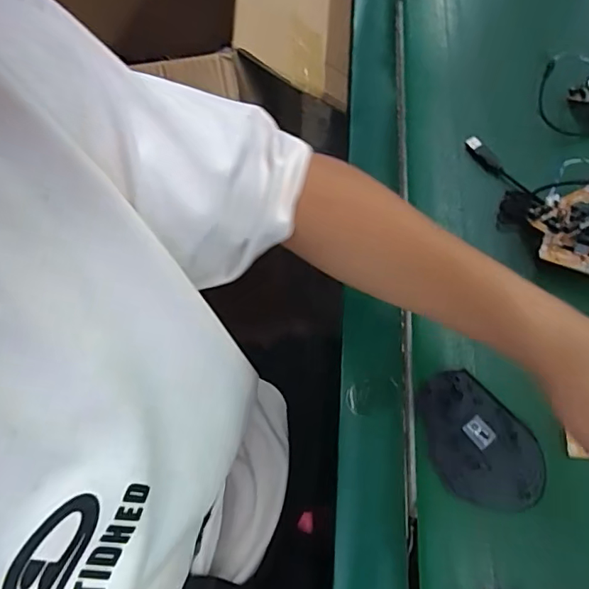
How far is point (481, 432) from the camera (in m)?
0.379
